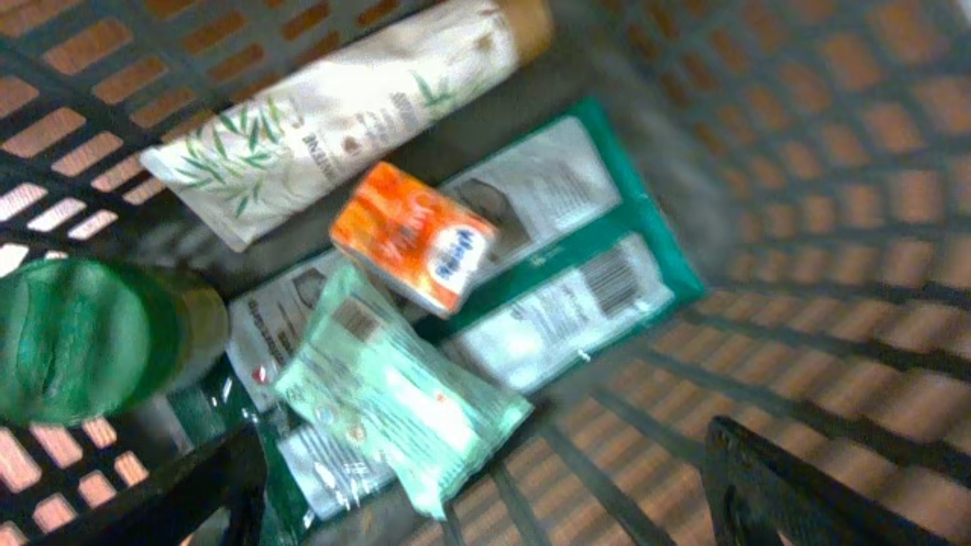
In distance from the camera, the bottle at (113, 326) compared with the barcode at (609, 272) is closer.
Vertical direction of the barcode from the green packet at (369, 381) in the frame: up
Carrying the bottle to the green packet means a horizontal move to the right in the frame.
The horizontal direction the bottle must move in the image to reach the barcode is right.
